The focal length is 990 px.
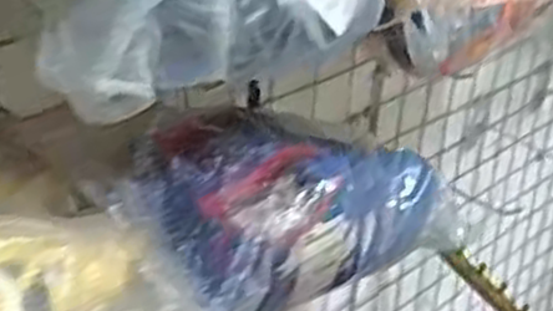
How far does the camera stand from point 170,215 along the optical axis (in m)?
0.604

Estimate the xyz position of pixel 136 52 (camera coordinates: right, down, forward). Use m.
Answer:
(-0.070, -0.051, 0.494)

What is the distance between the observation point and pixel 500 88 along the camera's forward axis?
1251 millimetres

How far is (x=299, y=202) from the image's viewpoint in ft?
2.103

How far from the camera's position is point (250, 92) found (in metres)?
0.869

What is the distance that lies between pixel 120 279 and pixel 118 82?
0.121 metres

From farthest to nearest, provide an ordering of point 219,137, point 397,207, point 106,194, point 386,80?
point 386,80 → point 397,207 → point 219,137 → point 106,194

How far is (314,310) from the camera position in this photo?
3.460 feet

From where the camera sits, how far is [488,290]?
1011 mm

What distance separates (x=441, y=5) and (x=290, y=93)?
273 millimetres

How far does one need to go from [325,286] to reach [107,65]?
264 millimetres

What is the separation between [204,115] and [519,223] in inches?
36.43

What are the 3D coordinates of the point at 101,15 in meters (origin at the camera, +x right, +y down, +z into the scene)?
(-0.087, -0.070, 0.494)

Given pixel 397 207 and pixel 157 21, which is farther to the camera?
pixel 397 207

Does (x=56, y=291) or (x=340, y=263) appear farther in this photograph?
(x=340, y=263)

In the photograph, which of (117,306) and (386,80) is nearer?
(117,306)

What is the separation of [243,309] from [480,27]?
0.959 ft

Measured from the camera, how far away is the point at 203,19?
518mm

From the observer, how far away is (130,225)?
58.0cm

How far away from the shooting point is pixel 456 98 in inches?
46.00

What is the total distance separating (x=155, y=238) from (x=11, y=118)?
140mm

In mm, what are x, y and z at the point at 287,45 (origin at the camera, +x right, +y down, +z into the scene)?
(6, -65, 582)

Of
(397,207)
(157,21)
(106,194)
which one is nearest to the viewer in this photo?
(157,21)
